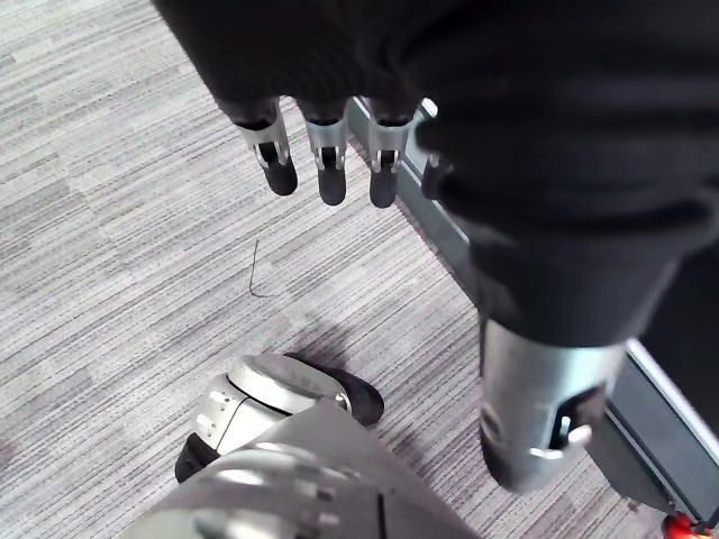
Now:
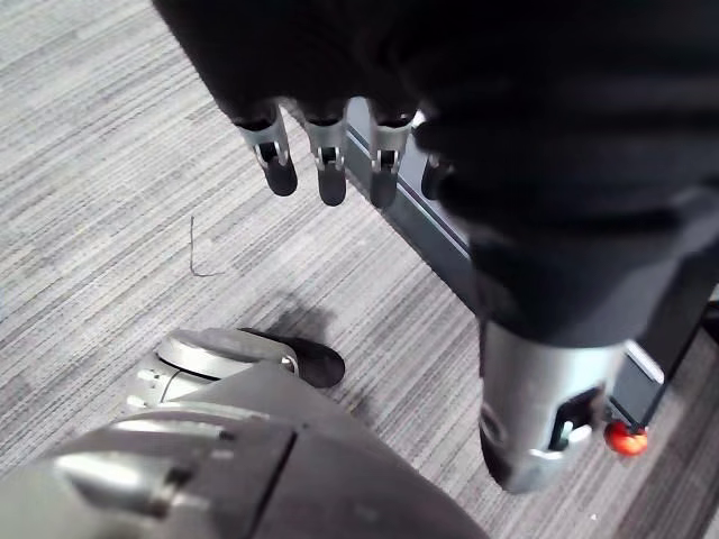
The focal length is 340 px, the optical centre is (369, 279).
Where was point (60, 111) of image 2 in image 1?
[156, 135]
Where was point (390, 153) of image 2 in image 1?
on the gripper
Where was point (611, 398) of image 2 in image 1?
[678, 488]
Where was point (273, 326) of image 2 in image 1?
[317, 354]
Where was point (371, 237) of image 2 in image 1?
[423, 277]
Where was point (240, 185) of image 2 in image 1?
[304, 215]
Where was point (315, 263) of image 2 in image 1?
[365, 296]
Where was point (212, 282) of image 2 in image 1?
[267, 303]
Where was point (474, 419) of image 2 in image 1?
hidden
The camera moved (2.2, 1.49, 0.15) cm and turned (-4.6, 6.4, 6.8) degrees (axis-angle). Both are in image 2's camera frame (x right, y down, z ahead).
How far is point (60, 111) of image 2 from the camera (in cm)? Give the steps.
Same point in image 1: (156, 135)
Lens distortion: small
With the camera's turn undone = (156, 135) rotated by (4.6, -6.4, -6.8) degrees = (69, 120)
Shift in x = 69 - 60 = 9 px, too small to triangulate
Estimated depth ≈ 56.5 cm
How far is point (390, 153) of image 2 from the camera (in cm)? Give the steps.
Same point in image 1: it moves with the camera, so can't triangulate
Estimated depth ≈ 16.2 cm
